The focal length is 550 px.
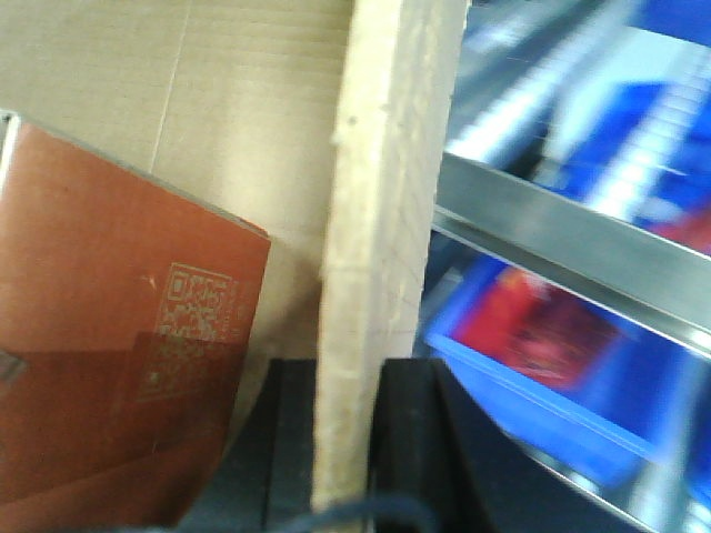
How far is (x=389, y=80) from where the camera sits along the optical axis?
0.248 ft

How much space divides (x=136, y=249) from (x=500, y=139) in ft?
1.699

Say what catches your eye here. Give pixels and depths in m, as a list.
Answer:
- orange-red flat pack (107, 334): 0.130 m

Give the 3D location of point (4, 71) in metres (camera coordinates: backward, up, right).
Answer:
(-0.296, 0.096, -0.188)

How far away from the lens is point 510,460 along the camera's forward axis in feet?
0.249

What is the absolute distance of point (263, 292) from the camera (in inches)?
10.00

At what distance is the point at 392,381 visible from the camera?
3.70 inches

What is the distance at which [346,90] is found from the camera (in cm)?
7.6

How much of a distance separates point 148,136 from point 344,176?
24.6 centimetres

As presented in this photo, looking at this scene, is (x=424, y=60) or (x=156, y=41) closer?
(x=424, y=60)

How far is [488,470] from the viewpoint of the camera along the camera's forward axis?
73mm

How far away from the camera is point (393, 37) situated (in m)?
0.076

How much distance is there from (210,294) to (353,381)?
114 millimetres

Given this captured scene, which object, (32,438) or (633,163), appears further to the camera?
(633,163)

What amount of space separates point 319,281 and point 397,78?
18.0 centimetres

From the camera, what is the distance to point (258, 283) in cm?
24.6

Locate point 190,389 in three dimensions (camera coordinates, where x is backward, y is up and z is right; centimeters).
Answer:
(-17.5, -4.5, -5.2)

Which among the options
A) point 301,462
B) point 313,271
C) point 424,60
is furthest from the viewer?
point 313,271
